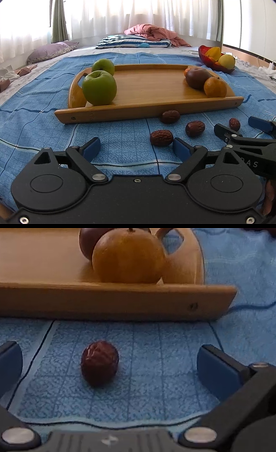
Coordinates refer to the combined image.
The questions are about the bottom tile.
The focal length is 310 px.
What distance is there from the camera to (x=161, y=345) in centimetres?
19.1

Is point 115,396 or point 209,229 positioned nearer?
point 115,396

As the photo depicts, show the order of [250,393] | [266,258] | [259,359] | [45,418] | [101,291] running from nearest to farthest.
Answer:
[250,393]
[45,418]
[259,359]
[101,291]
[266,258]

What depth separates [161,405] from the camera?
0.480ft

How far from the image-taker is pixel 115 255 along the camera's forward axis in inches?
8.09

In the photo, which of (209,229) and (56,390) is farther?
(209,229)

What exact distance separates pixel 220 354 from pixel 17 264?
0.719 feet

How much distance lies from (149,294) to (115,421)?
0.096 m

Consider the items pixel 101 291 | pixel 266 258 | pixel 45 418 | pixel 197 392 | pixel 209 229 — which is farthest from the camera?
pixel 209 229

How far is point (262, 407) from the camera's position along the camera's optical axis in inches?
3.09

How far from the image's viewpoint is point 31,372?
16.0 centimetres

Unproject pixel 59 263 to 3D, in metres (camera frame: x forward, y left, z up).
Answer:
(0.278, 0.073, 0.070)

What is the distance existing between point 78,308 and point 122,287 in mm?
32

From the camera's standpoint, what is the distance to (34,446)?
2.33 inches

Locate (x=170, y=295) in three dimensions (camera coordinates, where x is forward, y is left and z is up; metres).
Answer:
(0.205, -0.021, 0.029)

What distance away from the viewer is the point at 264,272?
29.5 centimetres

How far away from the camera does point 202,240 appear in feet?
1.233

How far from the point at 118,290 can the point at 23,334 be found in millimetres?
67

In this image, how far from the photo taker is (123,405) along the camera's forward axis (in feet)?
0.475

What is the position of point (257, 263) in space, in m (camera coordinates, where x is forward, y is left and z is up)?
(0.307, -0.128, 0.075)

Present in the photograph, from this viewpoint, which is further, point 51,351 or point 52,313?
point 52,313

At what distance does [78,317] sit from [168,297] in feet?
0.201

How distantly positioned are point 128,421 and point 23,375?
61 millimetres
